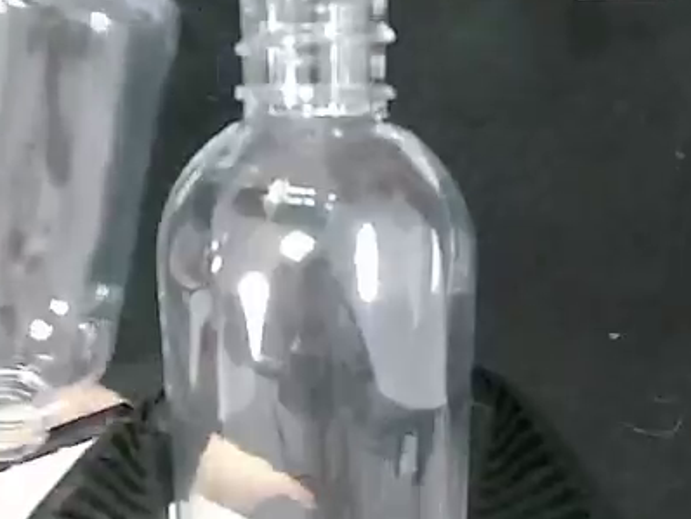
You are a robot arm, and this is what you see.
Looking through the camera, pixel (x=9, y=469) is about 211mm away.
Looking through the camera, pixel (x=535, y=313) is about 183mm away.
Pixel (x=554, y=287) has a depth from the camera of 180mm.
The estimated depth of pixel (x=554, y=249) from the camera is 176mm.
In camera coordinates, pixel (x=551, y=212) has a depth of 172mm.
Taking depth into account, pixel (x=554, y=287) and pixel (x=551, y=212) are 19mm apart.
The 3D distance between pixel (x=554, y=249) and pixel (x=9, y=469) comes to 154mm.
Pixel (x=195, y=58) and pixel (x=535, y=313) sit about 94mm from each other.
